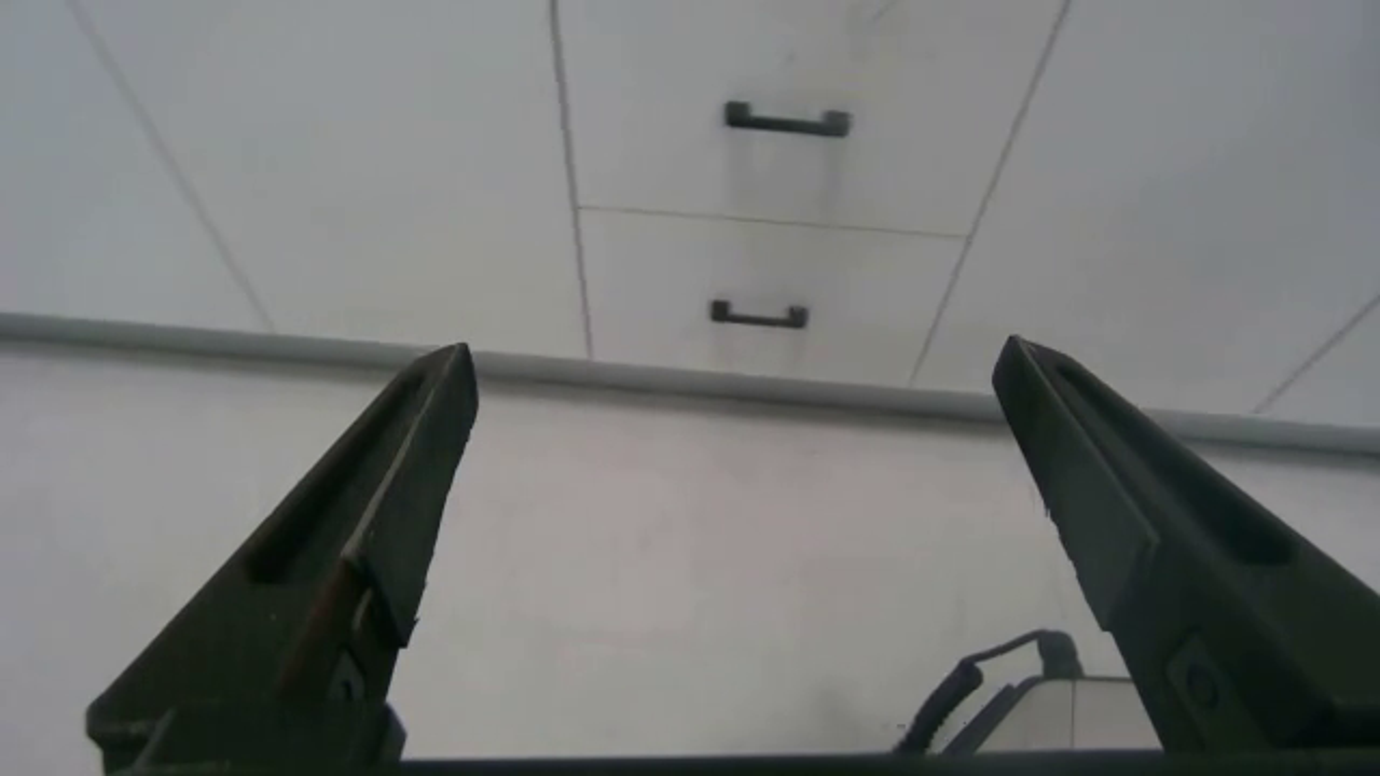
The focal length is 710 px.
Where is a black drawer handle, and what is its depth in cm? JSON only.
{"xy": [835, 121], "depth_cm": 57.2}
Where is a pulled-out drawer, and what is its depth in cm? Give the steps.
Position in the image: (822, 294)
Edge pixels: (588, 285), (934, 313)
Size in the image = sqrt((934 - 588)^2 + (313 - 285)^2) = 347 px
Physical size: about 35.9 cm
Depth = focal length * physical size / size in the image = 710 * 35.9 / 347 = 73.5 cm
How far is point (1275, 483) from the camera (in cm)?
91.3
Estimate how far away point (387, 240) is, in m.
0.71
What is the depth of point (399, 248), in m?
0.72
